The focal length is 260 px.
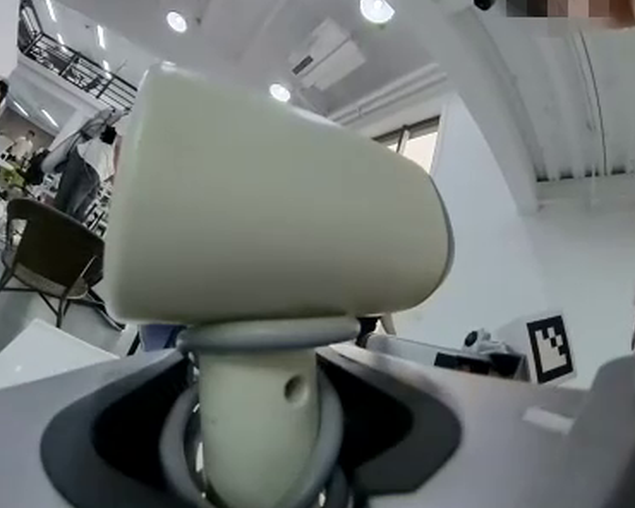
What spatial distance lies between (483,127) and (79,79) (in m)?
7.968

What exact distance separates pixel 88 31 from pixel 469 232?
10.058 m

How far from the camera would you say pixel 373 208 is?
0.312 ft

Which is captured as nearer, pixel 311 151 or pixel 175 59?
pixel 311 151

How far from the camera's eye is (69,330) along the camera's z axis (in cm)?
108.9

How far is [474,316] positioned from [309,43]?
16.778ft

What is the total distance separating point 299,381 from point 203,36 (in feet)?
26.053

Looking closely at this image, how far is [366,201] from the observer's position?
9.4cm

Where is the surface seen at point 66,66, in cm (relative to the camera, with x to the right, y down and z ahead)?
(-594.0, -461.3, 337.4)

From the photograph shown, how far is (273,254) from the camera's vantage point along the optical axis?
3.03 inches

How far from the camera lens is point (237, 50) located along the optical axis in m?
5.199

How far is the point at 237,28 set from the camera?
14.876 ft

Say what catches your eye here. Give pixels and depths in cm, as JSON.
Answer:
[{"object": "cream-coloured plastic hair dryer", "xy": [268, 227], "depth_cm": 7.4}]

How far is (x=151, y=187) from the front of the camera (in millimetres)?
57

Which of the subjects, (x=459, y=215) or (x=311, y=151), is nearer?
(x=311, y=151)

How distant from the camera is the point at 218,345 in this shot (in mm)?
79

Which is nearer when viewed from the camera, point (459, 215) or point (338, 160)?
point (338, 160)

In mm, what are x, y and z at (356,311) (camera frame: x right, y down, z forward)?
(16, 23, 106)
